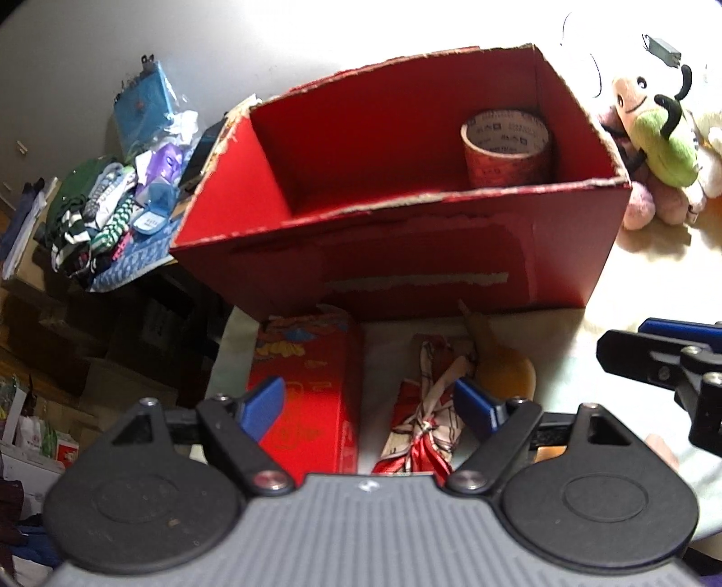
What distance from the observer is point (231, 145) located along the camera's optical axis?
27.7 centimetres

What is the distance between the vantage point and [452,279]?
20.8 centimetres

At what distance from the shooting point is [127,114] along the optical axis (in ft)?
2.105

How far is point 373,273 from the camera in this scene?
0.211 m

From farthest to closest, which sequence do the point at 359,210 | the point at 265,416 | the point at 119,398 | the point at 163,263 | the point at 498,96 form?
1. the point at 119,398
2. the point at 163,263
3. the point at 498,96
4. the point at 359,210
5. the point at 265,416

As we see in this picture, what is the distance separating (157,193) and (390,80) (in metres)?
0.587

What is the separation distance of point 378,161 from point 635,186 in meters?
0.266

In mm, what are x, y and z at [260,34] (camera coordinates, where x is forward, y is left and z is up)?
(538, 244, 584)

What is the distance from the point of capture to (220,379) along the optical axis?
31.1 centimetres

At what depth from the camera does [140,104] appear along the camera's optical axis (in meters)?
0.616

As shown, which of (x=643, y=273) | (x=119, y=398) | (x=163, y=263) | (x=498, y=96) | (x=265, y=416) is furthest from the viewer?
(x=119, y=398)

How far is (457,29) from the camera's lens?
497mm

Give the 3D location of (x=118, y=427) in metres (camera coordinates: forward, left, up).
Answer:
(0.070, 0.071, -0.036)

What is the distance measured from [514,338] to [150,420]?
22.9 cm

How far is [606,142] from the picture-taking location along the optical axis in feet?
0.431

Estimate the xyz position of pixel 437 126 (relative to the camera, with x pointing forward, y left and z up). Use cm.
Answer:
(30.1, -6.6, 17.3)

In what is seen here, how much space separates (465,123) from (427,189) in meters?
0.081

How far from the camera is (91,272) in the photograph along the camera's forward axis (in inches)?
22.83

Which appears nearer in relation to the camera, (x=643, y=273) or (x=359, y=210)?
(x=359, y=210)

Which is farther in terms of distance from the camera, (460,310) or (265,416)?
(460,310)

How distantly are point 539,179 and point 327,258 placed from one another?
197 millimetres

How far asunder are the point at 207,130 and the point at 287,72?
9.04 inches

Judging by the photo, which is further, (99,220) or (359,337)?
(99,220)
